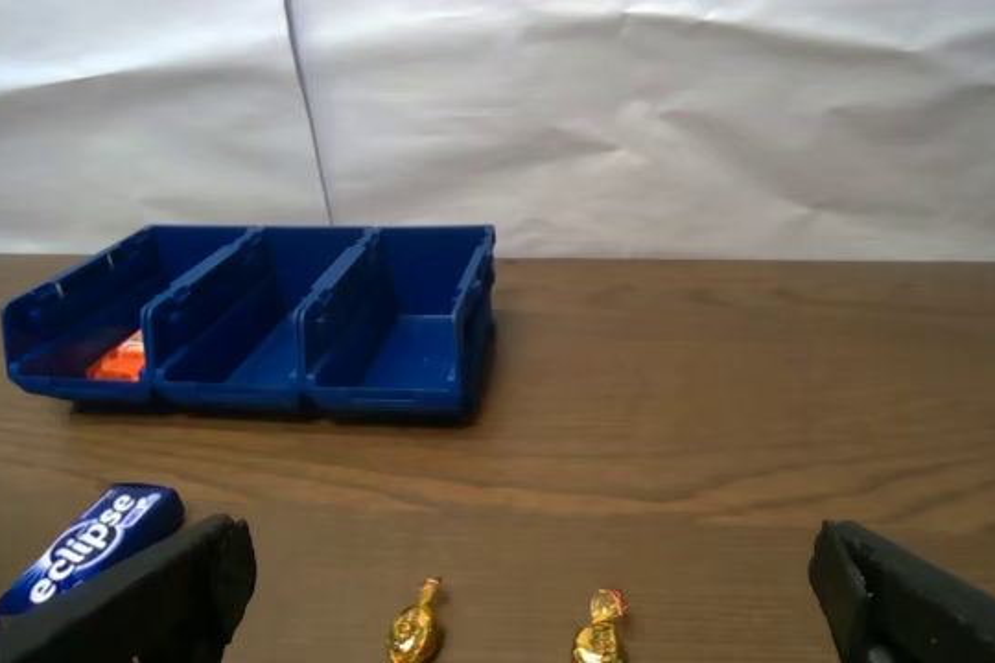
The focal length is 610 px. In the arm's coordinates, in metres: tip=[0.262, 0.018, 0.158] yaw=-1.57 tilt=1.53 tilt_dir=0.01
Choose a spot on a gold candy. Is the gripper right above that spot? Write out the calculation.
Gold candy: pixel (417, 619)
Going straight down, the gripper lands: below the picture
Gap right in the picture ≈ -0.060 m
Gap up in the picture ≈ 0.090 m
Picture right, in the arm's axes = (cos(yaw), sin(yaw)) = (cos(-1.57), sin(-1.57)) = (0.001, -1.000)
Picture up, in the arm's axes = (-sin(yaw), cos(yaw)) = (1.000, 0.001)
Move = gap right × picture right + gap up × picture up = -0.060 × (0.001, -1.000) + 0.090 × (1.000, 0.001) = (0.090, 0.060) m
Goal = tip + move = (0.262, 0.018) + (0.090, 0.060) = (0.352, 0.078) m
Distance to move = √(0.090² + 0.060²) = 0.108 m
Lined up (within 0.02 m)? 0.108 ≥ 0.02, so no
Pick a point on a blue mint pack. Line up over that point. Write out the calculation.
Blue mint pack: pixel (133, 516)
Going straight down, the gripper lands: below the picture
Gap right in the picture ≈ -0.209 m
Gap up in the picture ≈ 0.134 m
Picture right, in the arm's axes = (cos(yaw), sin(yaw)) = (cos(-1.57), sin(-1.57)) = (0.001, -1.000)
Picture up, in the arm's axes = (-sin(yaw), cos(yaw)) = (1.000, 0.001)
Move = gap right × picture right + gap up × picture up = -0.209 × (0.001, -1.000) + 0.134 × (1.000, 0.001) = (0.134, 0.209) m
Goal = tip + move = (0.262, 0.018) + (0.134, 0.209) = (0.396, 0.227) m
Distance to move = √(0.134² + 0.209²) = 0.248 m
Already lined up (within 0.02 m)? 0.248 ≥ 0.02, so no
